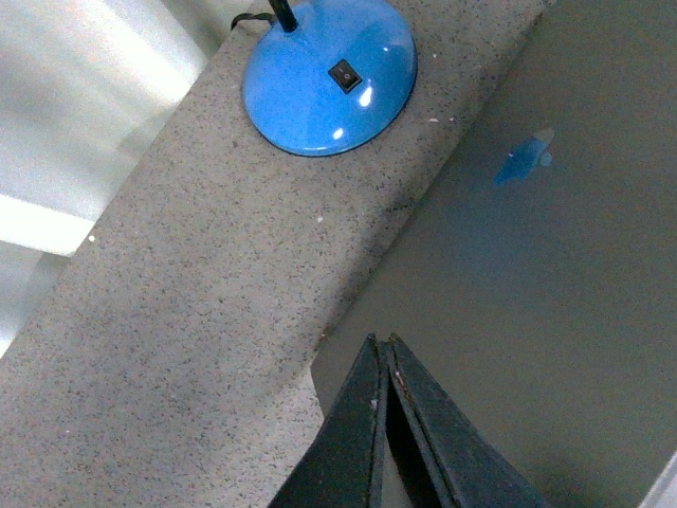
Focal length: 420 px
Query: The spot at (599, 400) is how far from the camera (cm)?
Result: 11.1 centimetres
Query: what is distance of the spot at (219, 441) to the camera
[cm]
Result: 29.2 centimetres
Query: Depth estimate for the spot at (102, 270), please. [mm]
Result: 353 millimetres
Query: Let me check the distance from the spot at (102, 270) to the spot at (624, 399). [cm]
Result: 36.8 centimetres
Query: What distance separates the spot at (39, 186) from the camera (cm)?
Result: 31.2 centimetres
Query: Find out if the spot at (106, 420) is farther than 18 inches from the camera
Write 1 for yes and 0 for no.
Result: 0
